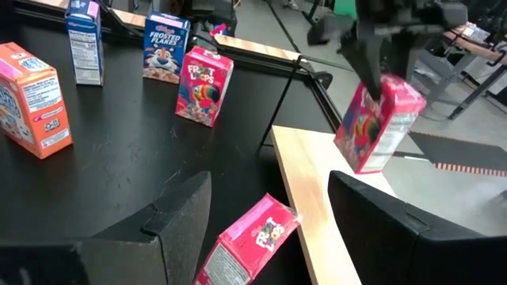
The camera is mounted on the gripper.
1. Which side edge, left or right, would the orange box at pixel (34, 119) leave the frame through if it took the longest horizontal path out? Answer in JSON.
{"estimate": "right"}
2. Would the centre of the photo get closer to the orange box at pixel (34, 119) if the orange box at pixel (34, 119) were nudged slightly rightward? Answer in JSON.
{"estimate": "yes"}
